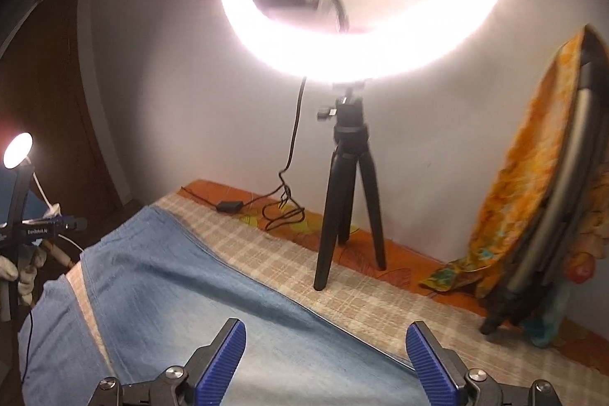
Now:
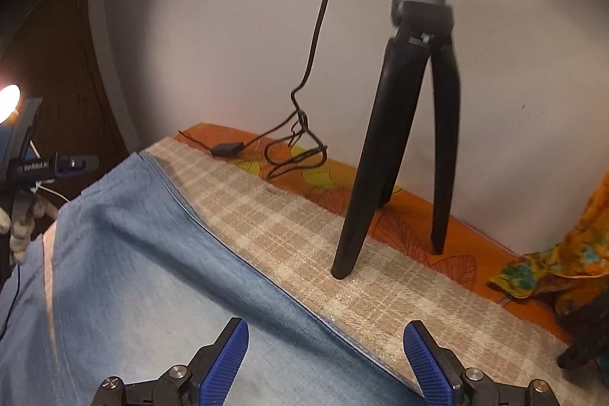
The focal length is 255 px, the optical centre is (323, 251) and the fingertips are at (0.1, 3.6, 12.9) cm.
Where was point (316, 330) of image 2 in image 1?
[307, 316]
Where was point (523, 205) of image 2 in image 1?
[441, 228]
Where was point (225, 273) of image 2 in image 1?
[251, 291]
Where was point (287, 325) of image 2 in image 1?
[291, 316]
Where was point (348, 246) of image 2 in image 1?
[321, 270]
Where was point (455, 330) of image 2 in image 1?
[393, 313]
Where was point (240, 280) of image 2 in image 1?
[261, 294]
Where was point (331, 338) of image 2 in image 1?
[316, 320]
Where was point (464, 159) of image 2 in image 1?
[396, 204]
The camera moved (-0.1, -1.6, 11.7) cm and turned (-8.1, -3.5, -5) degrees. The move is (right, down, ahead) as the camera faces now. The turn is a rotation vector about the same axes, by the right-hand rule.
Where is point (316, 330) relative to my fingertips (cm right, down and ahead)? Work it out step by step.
In image 1: (307, 316)
Lens distortion: small
Without the rotation = (307, 316) rotated by (8.1, 3.5, 5) degrees = (319, 278)
Shift in y = 278 - 330 = -52 px
Pixels from centre = 278 - 251 = 27 px
Depth = (focal length * move down - pixels from centre * move ahead) / shift = (255 * (-1.6) - 27 * 11.7) / (-52) = (-408 - 315.9) / (-52) = -723.9 / (-52) = 13.9 cm
Right of the camera = (x - centre x) * depth / focal length = (316 - 323) * 13.9 / 255 = -0.4 cm
Down from the camera = (y - centre y) * depth / focal length = (330 - 251) * 13.9 / 255 = 4.3 cm
From the fingertips = (right, down, depth) - fingertips = (-0.4, 4.3, 13.9) - (0.1, 3.6, 12.9) = (-0.5, 0.7, 1.0) cm
Between the fingers? maybe
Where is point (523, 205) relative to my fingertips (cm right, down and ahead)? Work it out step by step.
In image 1: (441, 228)
Lens distortion: too large to triangulate
Depth by eye ≈ 16.3 cm
Right of the camera ≈ 16.9 cm
Down from the camera ≈ -3.9 cm
From the fingertips = (right, down, depth) - fingertips = (16.9, -3.9, 16.3) - (0.1, 3.6, 12.9) = (16.8, -7.5, 3.4) cm
Between the fingers? no
